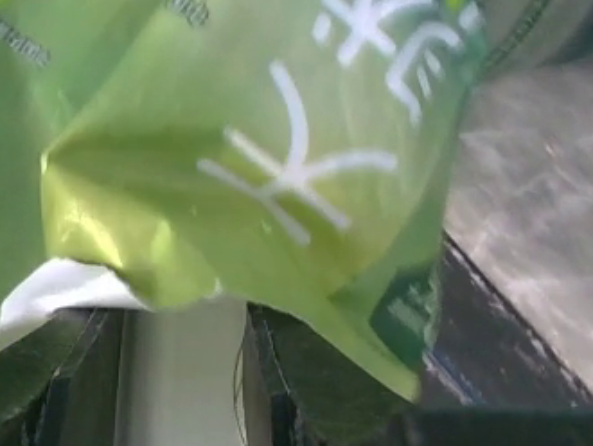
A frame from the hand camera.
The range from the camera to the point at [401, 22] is 134 mm.
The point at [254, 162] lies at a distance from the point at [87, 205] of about 31 mm.
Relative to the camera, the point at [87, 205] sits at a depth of 115 mm.
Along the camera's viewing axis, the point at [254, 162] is 127 mm out.
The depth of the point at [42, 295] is 114 mm.
